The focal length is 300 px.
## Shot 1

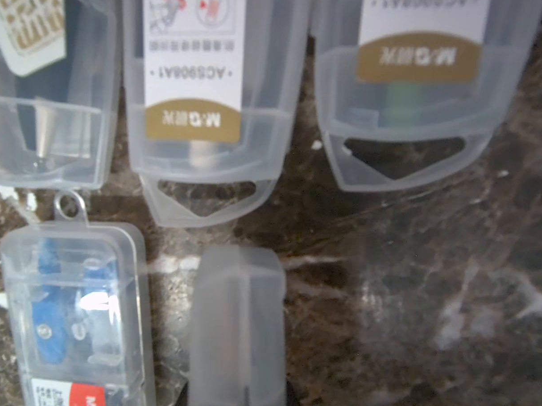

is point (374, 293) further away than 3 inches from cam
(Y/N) Y
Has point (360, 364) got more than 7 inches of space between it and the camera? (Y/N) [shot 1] N
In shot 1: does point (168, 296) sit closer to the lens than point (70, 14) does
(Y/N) N
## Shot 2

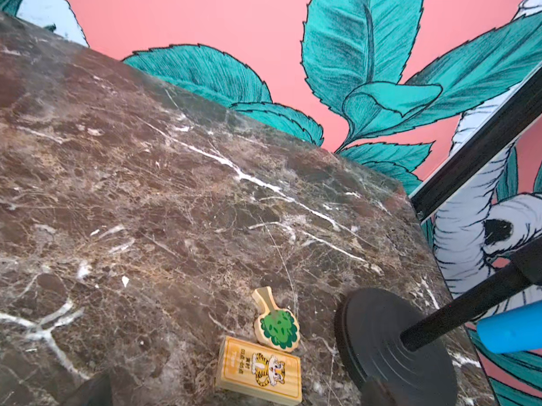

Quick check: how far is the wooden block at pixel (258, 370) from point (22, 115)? As the crow flies, the wooden block at pixel (258, 370) to point (22, 115) is 12.5 inches.
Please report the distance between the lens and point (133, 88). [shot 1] Point (133, 88) is at a depth of 2.8 inches.
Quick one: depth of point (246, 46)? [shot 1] Point (246, 46) is at a depth of 2.8 inches.
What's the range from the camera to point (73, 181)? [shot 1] By my estimate, point (73, 181) is 3.3 inches from the camera.
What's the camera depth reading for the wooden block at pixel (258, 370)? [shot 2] Relative to the camera, the wooden block at pixel (258, 370) sits at a depth of 8.1 inches.
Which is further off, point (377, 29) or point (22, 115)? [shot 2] Of point (377, 29) and point (22, 115), the more distant from the viewpoint is point (377, 29).
